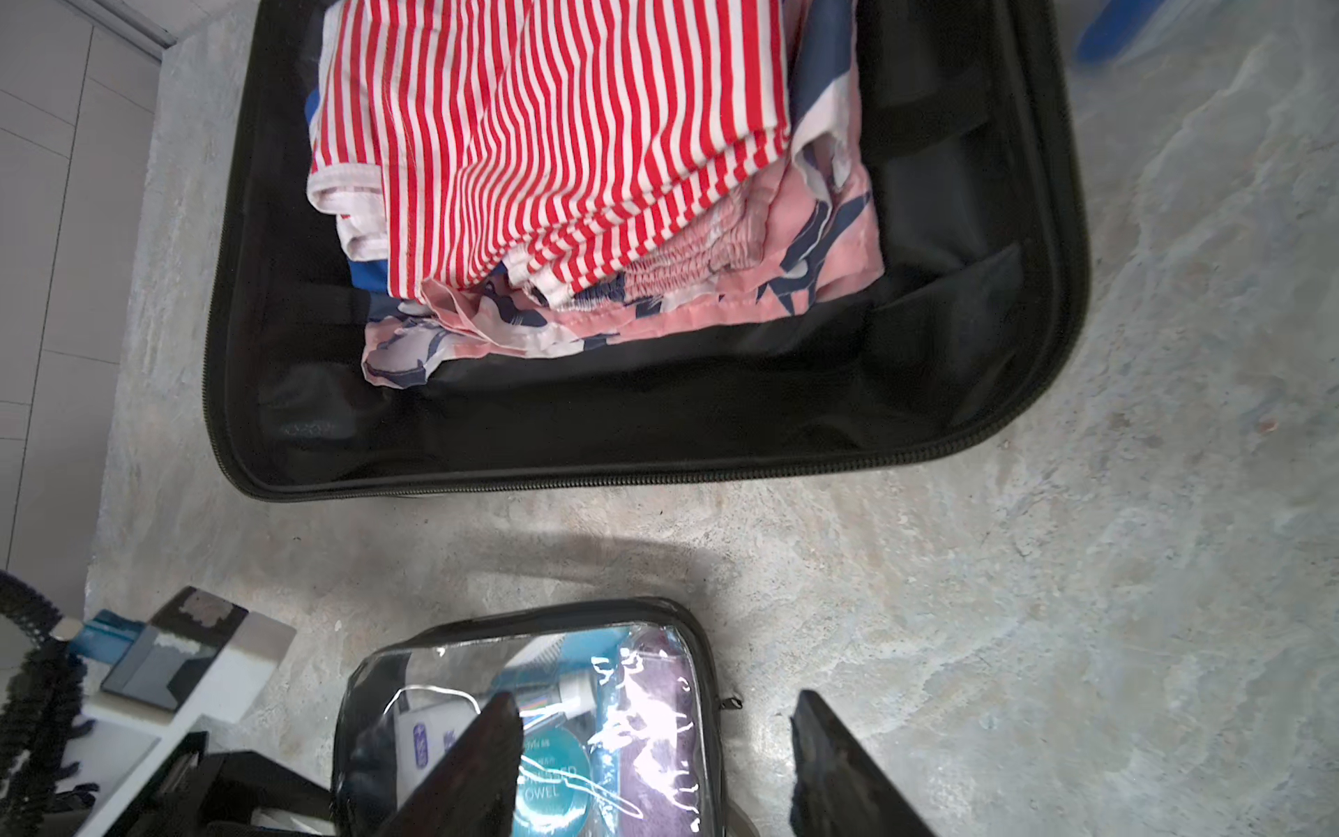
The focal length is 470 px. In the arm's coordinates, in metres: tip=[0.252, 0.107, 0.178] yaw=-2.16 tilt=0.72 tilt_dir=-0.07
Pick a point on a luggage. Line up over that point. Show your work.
Luggage: pixel (876, 381)
Going straight down, the gripper lands at: (770, 593)
Gap right in the picture ~ 0.055 m
Gap up in the picture ~ 0.094 m
Picture right, in the arm's axes = (cos(yaw), sin(yaw)) = (cos(-2.16), sin(-2.16)) = (-0.556, -0.831)
Picture up, in the arm's axes = (-sin(yaw), cos(yaw)) = (0.831, -0.556)
Move = gap right * picture right + gap up * picture up = 0.055 * (-0.556, -0.831) + 0.094 * (0.831, -0.556) = (0.048, -0.098) m
New position = tip + move = (0.252, 0.107) + (0.048, -0.098) = (0.300, 0.009) m
Distance to move = sqrt(0.048**2 + (-0.098)**2) = 0.109 m
Lined up to begin with (within 0.02 m)? 0.109 >= 0.02, so no
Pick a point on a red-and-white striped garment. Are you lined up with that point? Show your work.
Red-and-white striped garment: pixel (537, 132)
Going straight down, the gripper lands at: (770, 593)
Gap right in the picture ~ -0.091 m
Gap up in the picture ~ 0.215 m
Picture right, in the arm's axes = (cos(yaw), sin(yaw)) = (cos(-2.16), sin(-2.16)) = (-0.556, -0.831)
Picture up, in the arm's axes = (-sin(yaw), cos(yaw)) = (0.831, -0.556)
Move = gap right * picture right + gap up * picture up = -0.091 * (-0.556, -0.831) + 0.215 * (0.831, -0.556) = (0.229, -0.044) m
New position = tip + move = (0.252, 0.107) + (0.229, -0.044) = (0.481, 0.063) m
Distance to move = sqrt(0.229**2 + (-0.044)**2) = 0.233 m
Lined up (within 0.02 m)? 0.233 >= 0.02, so no
